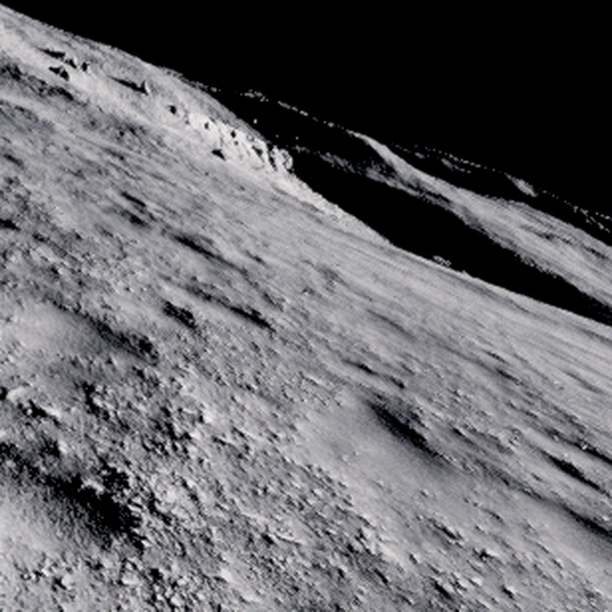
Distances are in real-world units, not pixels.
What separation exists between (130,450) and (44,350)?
124cm

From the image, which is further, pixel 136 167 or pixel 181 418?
pixel 136 167

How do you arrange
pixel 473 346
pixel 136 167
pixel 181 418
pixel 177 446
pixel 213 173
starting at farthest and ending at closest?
pixel 213 173 → pixel 136 167 → pixel 473 346 → pixel 181 418 → pixel 177 446

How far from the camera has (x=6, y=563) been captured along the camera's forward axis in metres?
2.48

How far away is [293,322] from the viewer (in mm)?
7465

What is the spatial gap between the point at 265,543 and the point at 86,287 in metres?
3.57

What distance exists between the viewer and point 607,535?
16.1ft

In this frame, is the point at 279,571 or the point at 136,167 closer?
the point at 279,571

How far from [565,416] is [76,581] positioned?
23.0ft

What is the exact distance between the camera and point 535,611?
11.6 feet

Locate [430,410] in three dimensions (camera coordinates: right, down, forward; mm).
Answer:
(1243, 1062, 6268)

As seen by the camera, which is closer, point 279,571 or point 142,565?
point 142,565

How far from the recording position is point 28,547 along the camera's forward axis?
261 centimetres

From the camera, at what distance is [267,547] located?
10.5 ft

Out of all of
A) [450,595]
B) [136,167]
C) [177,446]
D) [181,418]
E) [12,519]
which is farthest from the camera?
[136,167]

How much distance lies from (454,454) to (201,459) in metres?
2.51

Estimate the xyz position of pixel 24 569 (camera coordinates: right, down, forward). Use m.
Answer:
(-1.13, 1.07, 2.48)

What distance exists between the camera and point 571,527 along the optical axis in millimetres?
4811

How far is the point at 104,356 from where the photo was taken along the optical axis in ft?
15.3

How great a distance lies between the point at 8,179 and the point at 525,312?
4416cm

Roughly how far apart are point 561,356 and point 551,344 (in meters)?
2.14

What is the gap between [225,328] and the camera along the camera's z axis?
249 inches

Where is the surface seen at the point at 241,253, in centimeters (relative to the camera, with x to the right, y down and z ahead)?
(-102, -79, 1018)
